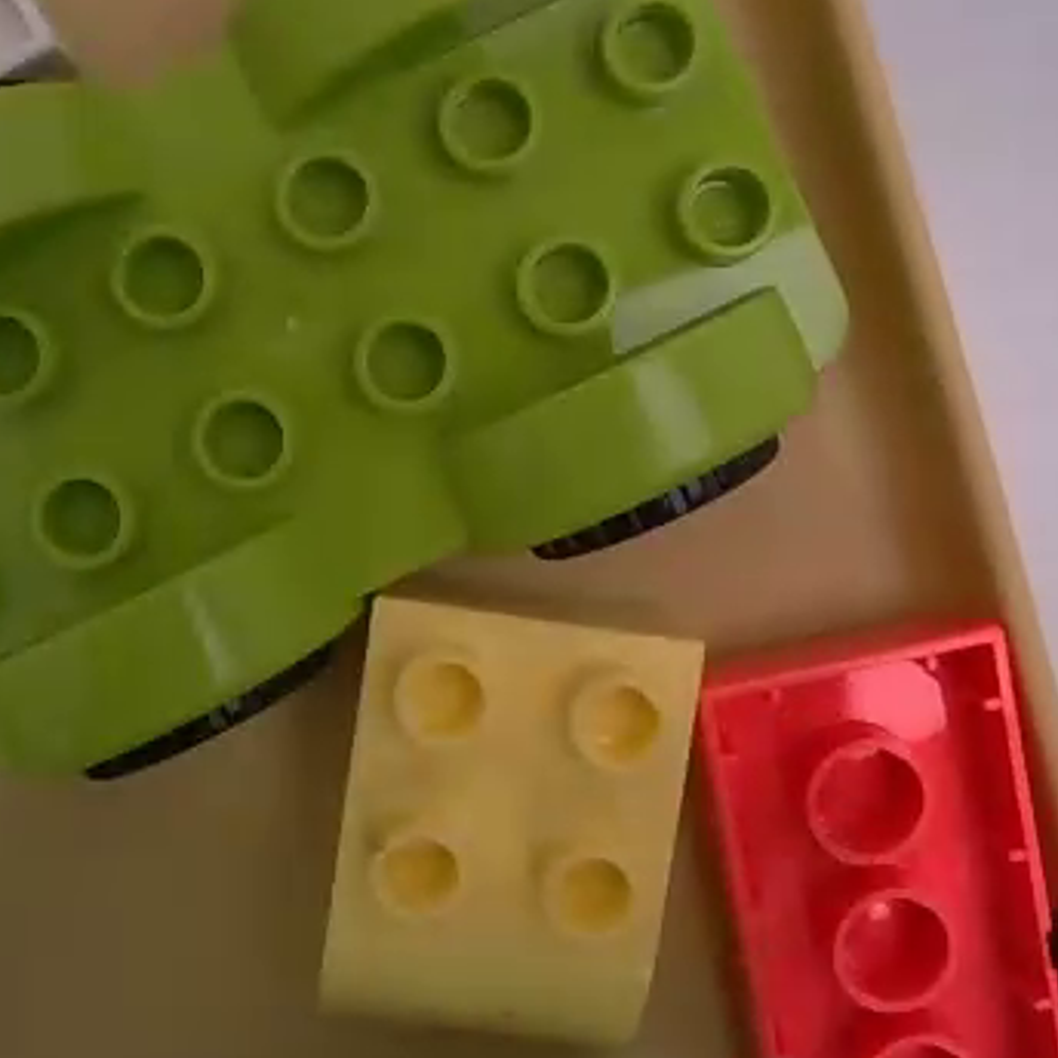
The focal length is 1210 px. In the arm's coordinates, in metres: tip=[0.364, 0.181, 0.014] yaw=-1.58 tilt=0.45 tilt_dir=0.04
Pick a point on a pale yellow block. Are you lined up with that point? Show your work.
Pale yellow block: at (512, 819)
Spot straight below the gripper: (505, 836)
Offset right in the image: about 0.001 m
Offset up in the image: about 0.001 m
Image right, in the arm's axes = (cos(yaw), sin(yaw)) = (cos(-1.58), sin(-1.58)) = (-0.009, -1.000)
Image up, in the arm's axes = (-sin(yaw), cos(yaw)) = (1.000, -0.009)
Move = offset right * image right + offset up * image up = 0.001 * (-0.009, -1.000) + 0.001 * (1.000, -0.009) = (0.001, -0.001) m
New position = tip + move = (0.364, 0.181) + (0.001, -0.001) = (0.365, 0.180) m
Distance to move = sqrt(0.001^2 + (-0.001)^2) = 0.001 m
Lined up (within 0.02 m)? 0.001 < 0.02, so yes
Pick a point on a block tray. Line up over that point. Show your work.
Block tray: at (130, 939)
Spot straight below the gripper: (505, 836)
Offset right in the image: about -0.042 m
Offset up in the image: about -0.017 m
Image right, in the arm's axes = (cos(yaw), sin(yaw)) = (cos(-1.58), sin(-1.58)) = (-0.009, -1.000)
Image up, in the arm's axes = (-sin(yaw), cos(yaw)) = (1.000, -0.009)
Move = offset right * image right + offset up * image up = -0.042 * (-0.009, -1.000) + (-0.017) * (1.000, -0.009) = (-0.017, 0.042) m
New position = tip + move = (0.364, 0.181) + (-0.017, 0.042) = (0.347, 0.223) m
Distance to move = sqrt((-0.017)^2 + 0.042^2) = 0.045 m
Lined up already (within 0.02 m)? 0.045 >= 0.02, so no
